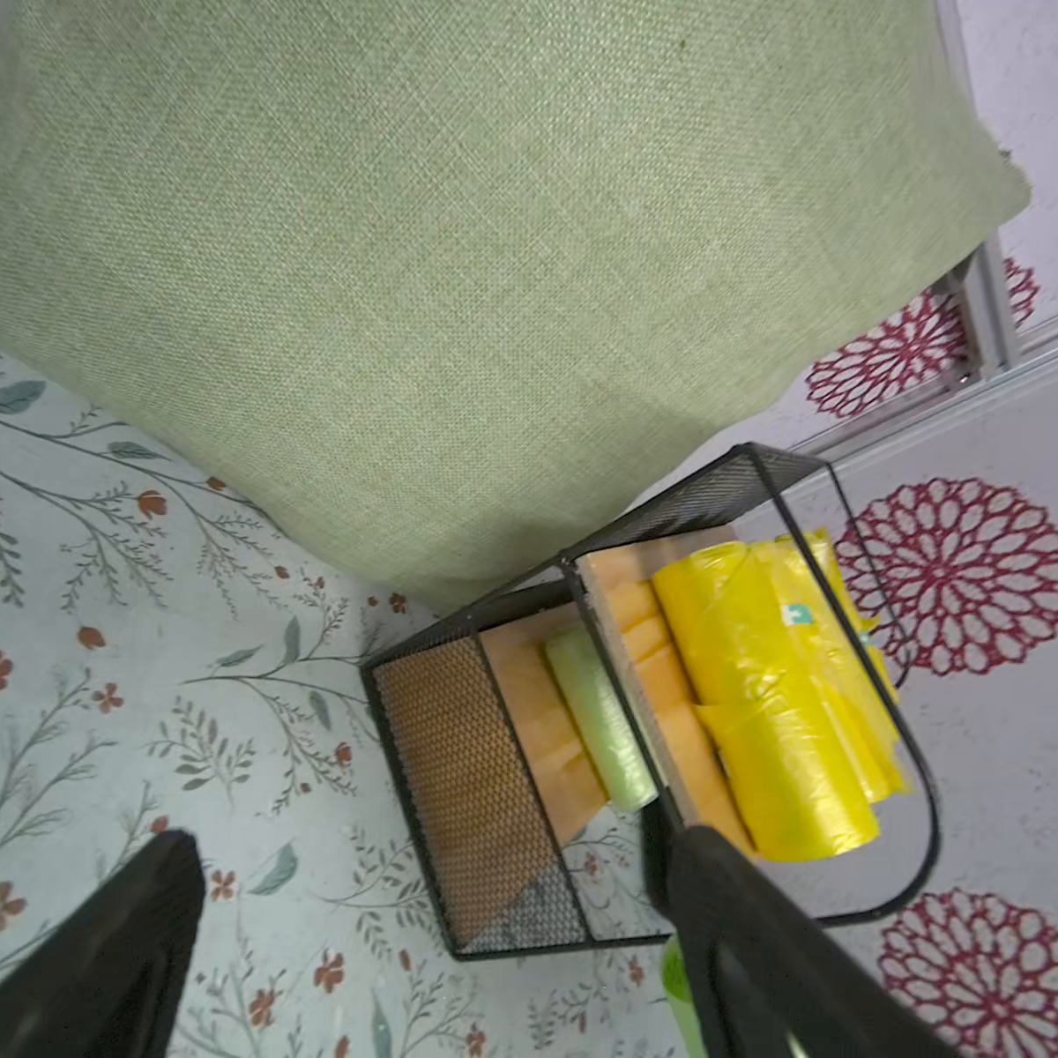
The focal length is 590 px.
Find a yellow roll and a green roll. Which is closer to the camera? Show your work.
Yellow roll: at (795, 784), depth ≈ 25.6 cm
Green roll: at (584, 681), depth ≈ 46.2 cm
Comparison: 25.6 < 46.2
Closer: yellow roll
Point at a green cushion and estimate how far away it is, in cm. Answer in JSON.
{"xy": [431, 251], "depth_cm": 21.1}
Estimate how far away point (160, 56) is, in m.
0.184
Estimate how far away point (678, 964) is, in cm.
45.7
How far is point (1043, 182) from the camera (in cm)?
49.4
